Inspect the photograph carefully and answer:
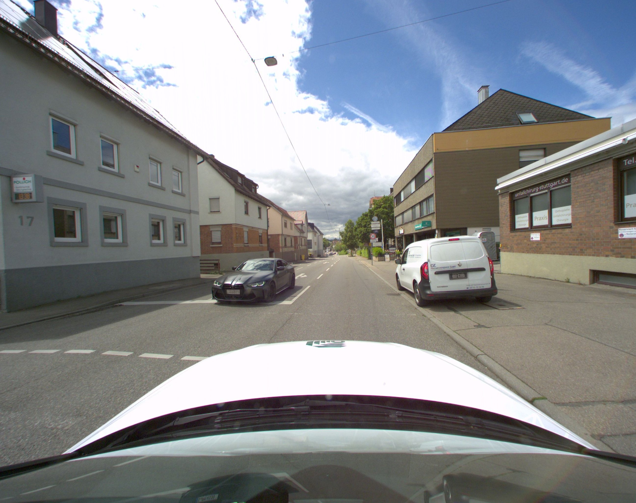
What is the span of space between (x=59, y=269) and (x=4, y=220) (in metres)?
1.97

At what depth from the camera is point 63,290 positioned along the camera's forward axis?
8.40 metres

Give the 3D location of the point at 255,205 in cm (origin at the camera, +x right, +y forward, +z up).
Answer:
(-748, 2675, 493)

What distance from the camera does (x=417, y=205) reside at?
24867mm

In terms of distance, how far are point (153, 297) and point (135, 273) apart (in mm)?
2663

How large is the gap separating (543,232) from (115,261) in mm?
17680

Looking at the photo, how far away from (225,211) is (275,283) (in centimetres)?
1624

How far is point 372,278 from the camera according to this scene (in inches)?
545

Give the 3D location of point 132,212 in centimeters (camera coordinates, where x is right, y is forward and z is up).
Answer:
(-904, 1133, 177)

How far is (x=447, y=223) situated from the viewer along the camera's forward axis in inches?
783

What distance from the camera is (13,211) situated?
7.27 meters

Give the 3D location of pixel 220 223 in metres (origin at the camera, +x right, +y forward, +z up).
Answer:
(-9.34, 21.86, 2.45)

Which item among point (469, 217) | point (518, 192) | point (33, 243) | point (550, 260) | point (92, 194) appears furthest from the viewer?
point (469, 217)

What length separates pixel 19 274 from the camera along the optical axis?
731cm

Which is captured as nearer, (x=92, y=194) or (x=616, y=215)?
(x=616, y=215)

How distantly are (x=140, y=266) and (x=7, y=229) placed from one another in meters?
4.72

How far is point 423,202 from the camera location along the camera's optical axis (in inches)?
946

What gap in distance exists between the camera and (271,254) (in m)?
32.6

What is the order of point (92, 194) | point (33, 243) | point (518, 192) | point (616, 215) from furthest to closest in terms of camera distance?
point (518, 192)
point (92, 194)
point (33, 243)
point (616, 215)

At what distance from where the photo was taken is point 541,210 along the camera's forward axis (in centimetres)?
945

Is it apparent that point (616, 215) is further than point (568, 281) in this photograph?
No

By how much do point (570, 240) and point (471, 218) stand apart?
12.5 m

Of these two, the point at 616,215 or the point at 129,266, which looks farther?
the point at 129,266
